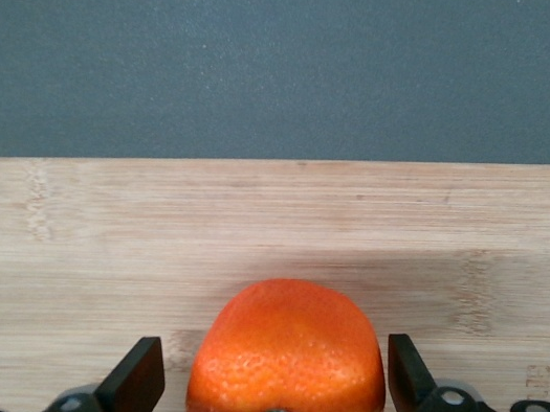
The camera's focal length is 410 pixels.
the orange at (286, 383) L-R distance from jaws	right 6 mm
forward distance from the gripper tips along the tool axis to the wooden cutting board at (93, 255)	12 mm
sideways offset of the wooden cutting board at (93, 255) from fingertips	left 79 mm
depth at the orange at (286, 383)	116 mm
